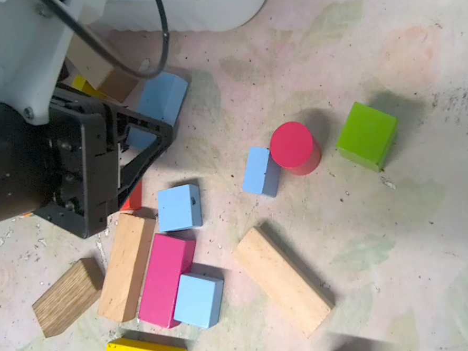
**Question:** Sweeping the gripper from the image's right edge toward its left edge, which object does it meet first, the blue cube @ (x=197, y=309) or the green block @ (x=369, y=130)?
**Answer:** the green block

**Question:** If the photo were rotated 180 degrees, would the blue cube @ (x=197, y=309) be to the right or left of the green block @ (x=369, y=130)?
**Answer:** right

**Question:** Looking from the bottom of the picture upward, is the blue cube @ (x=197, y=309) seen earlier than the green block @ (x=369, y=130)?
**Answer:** yes

